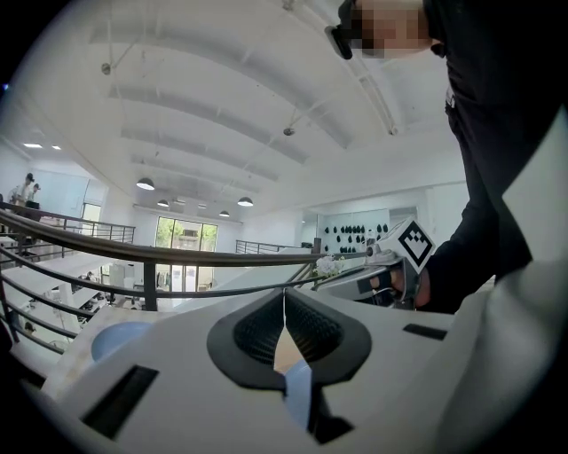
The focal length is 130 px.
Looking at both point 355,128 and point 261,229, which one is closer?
point 355,128

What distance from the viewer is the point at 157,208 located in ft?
16.534

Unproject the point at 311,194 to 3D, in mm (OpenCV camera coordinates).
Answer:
(831, -866, 3799)

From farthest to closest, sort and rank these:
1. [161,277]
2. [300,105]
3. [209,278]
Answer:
[209,278], [161,277], [300,105]

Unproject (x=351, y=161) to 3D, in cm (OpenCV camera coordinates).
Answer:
(167.6, -151.4, 286.6)

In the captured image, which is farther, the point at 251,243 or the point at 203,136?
the point at 251,243

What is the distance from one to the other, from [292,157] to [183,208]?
18.706 ft

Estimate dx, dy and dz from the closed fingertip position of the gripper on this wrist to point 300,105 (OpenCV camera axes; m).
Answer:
(0.331, -2.299, 1.913)

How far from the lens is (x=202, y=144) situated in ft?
10.812

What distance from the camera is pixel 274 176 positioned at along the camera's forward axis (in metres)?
5.090

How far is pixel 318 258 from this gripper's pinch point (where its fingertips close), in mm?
1185

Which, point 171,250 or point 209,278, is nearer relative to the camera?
point 171,250

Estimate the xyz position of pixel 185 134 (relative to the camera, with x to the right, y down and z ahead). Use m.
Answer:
(-2.665, -2.477, 2.795)

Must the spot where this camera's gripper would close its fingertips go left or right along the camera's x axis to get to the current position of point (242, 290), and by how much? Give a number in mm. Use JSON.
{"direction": "left", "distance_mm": 260}

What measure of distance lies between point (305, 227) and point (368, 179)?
12.294 ft

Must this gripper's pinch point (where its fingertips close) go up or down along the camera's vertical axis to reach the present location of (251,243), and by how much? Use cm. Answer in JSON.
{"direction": "down", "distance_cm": 81.7}

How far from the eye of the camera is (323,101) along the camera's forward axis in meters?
1.756

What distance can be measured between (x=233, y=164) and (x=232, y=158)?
0.213 meters

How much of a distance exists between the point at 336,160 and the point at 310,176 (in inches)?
37.39

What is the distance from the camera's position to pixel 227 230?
6.762 m

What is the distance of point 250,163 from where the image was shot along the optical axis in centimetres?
434.0

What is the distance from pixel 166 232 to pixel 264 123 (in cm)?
697.3

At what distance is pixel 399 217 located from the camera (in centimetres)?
413.2

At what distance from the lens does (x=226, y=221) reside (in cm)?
687.3

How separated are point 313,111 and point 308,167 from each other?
190.0cm

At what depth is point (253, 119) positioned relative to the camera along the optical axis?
8.549ft

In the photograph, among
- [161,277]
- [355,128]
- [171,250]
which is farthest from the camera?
[161,277]
